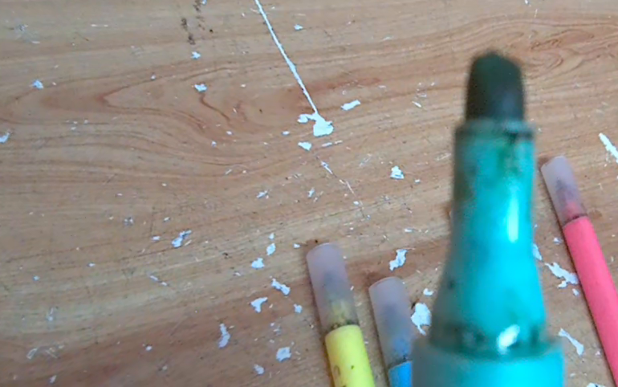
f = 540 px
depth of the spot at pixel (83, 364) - 228 millimeters
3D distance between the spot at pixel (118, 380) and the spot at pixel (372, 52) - 194 millimeters
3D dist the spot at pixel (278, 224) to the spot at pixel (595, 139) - 190 millimeters
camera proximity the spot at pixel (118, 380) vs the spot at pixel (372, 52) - the spot at pixel (118, 380)
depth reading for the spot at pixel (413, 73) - 306 millimeters
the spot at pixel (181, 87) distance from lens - 289 millimeters
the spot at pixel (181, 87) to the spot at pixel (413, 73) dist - 118 millimeters
